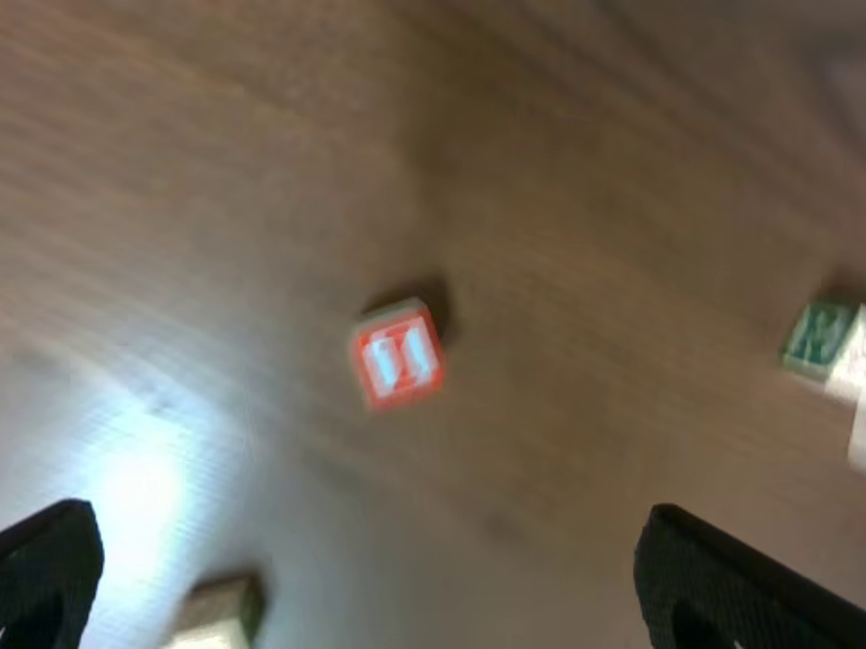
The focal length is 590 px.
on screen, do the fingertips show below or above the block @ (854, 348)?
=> Below.
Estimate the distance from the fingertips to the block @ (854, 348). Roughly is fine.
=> Around 25 centimetres.
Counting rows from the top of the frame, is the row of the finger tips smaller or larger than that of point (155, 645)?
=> Smaller.
